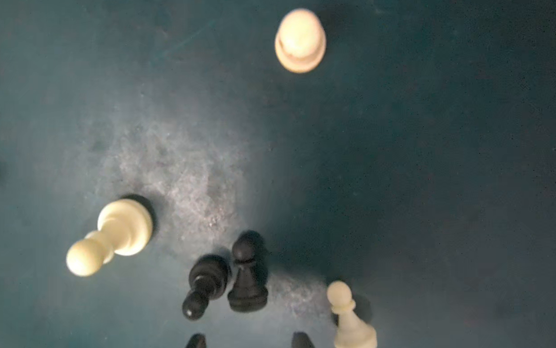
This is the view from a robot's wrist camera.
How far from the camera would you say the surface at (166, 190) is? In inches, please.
4.6 inches
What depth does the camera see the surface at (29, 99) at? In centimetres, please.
11.0 centimetres
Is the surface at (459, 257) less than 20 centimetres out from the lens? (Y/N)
Y
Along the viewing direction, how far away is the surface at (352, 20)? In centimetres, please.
10.5 centimetres
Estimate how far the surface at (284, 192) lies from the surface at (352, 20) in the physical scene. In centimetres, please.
5.9 centimetres
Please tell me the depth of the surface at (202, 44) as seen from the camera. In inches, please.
4.2 inches
